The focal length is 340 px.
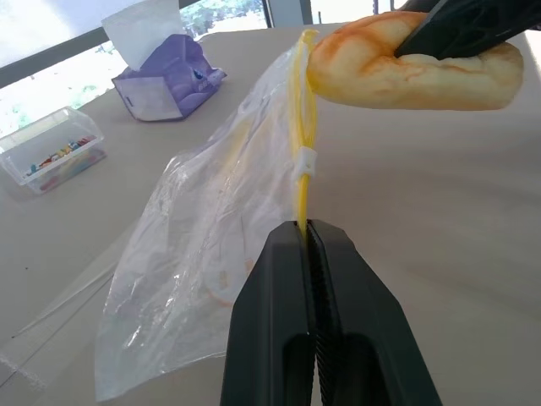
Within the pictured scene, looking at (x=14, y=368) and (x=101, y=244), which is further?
(x=101, y=244)

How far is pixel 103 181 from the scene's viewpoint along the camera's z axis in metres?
0.353

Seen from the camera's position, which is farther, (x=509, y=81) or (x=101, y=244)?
(x=101, y=244)

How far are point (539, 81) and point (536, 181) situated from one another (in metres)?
0.135

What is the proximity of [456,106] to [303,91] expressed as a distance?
64 mm

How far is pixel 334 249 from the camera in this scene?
76 mm

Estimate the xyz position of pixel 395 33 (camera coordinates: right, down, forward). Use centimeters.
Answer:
(5.3, -7.3, 13.9)

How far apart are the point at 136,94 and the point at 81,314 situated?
0.967ft

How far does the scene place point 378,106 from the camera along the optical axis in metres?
0.139

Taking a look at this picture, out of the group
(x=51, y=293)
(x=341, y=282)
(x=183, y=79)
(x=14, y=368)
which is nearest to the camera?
(x=341, y=282)

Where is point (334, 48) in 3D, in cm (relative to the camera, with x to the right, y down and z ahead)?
(2.7, -6.7, 14.0)

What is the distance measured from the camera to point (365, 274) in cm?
7.0

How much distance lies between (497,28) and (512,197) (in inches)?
4.61

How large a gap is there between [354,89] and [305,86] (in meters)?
0.024

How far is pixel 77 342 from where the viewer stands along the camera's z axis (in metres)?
0.200

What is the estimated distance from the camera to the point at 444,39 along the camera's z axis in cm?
13.2

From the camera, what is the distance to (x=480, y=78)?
131 mm

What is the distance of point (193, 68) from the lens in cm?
41.9

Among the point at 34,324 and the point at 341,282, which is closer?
the point at 341,282

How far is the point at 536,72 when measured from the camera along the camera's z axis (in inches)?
11.67

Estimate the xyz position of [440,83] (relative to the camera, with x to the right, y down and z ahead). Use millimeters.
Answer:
(67, -48, 130)

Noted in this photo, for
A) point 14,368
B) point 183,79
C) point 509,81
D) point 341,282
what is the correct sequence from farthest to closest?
1. point 183,79
2. point 14,368
3. point 509,81
4. point 341,282
